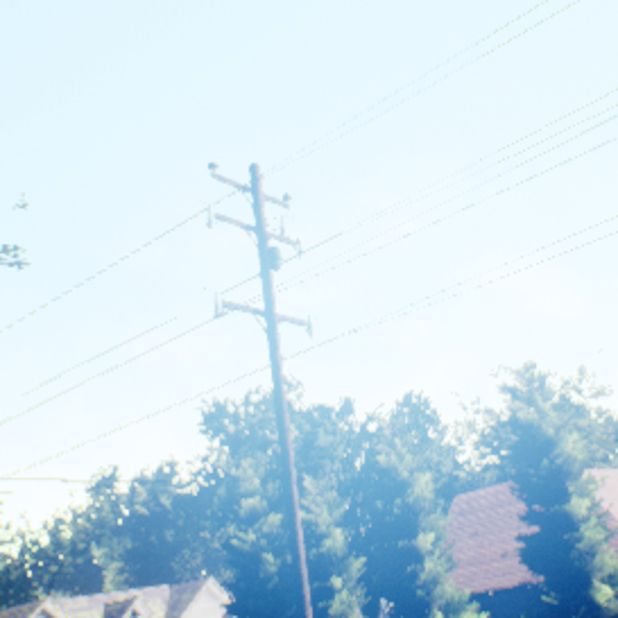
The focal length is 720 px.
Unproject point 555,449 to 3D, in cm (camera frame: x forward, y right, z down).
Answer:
(2544, 896, 503)

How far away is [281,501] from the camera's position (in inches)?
1475

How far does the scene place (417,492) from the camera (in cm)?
2815

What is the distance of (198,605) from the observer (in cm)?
6614

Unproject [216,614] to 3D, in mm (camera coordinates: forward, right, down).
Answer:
(67163, -7539, 26744)

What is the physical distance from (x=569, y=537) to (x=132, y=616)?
46886 millimetres

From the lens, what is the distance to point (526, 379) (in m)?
26.3

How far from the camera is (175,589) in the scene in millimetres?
69275

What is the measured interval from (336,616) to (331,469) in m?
7.52

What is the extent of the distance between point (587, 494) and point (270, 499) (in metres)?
15.4

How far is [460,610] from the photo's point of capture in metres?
26.7

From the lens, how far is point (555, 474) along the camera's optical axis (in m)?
24.8

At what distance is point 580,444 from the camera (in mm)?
24710

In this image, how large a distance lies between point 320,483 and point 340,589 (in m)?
4.33

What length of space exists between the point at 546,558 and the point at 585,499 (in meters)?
2.37

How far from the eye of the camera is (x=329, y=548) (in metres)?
31.0

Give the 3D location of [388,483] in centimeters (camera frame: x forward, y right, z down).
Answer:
(2938, 338, 696)
